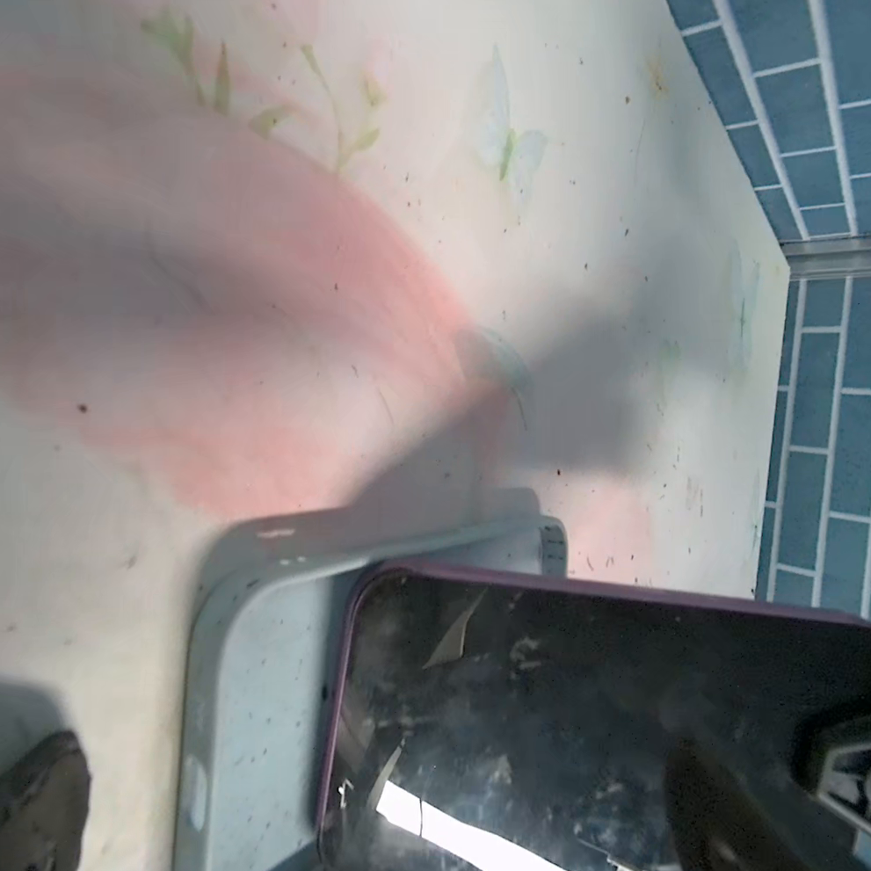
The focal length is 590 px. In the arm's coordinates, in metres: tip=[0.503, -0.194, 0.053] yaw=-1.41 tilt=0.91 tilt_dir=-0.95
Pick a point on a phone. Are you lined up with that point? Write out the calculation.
Phone: pixel (526, 695)
Going straight down, the gripper lands at: (230, 677)
Offset right in the image: about 0.053 m
Offset up in the image: about -0.014 m
Image right, in the arm's axes = (cos(yaw), sin(yaw)) = (cos(-1.41), sin(-1.41)) = (0.160, -0.987)
Image up, in the arm's axes = (-sin(yaw), cos(yaw)) = (0.987, 0.160)
Move = offset right * image right + offset up * image up = 0.053 * (0.160, -0.987) + (-0.014) * (0.987, 0.160) = (-0.005, -0.055) m
Goal = tip + move = (0.503, -0.194) + (-0.005, -0.055) = (0.498, -0.249) m
Distance to move = sqrt((-0.005)^2 + (-0.055)^2) = 0.055 m
Lined up (within 0.02 m)? 0.055 >= 0.02, so no
